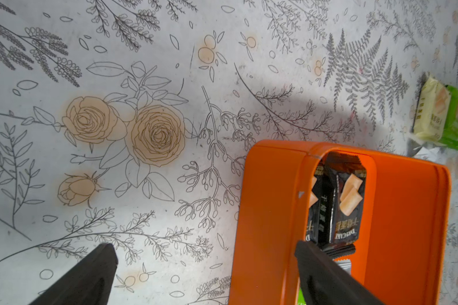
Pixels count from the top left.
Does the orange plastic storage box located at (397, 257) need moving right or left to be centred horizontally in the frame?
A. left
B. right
A.
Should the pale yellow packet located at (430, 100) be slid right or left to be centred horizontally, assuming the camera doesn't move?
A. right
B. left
B.
